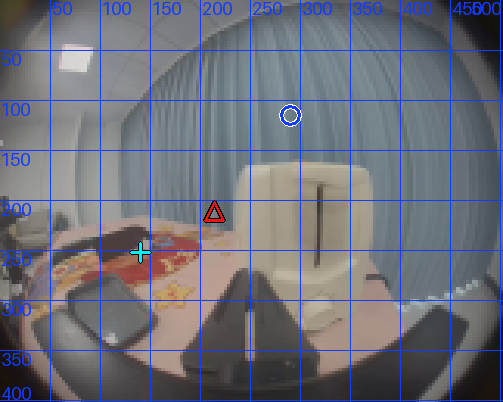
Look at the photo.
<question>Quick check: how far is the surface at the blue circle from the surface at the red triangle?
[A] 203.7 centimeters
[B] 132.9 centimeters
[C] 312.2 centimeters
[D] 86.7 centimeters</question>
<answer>[D]</answer>
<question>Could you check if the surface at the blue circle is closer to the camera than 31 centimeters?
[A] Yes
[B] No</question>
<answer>[B]</answer>
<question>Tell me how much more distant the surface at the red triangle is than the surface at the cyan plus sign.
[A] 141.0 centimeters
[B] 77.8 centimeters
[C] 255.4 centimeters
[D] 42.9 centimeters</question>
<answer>[B]</answer>
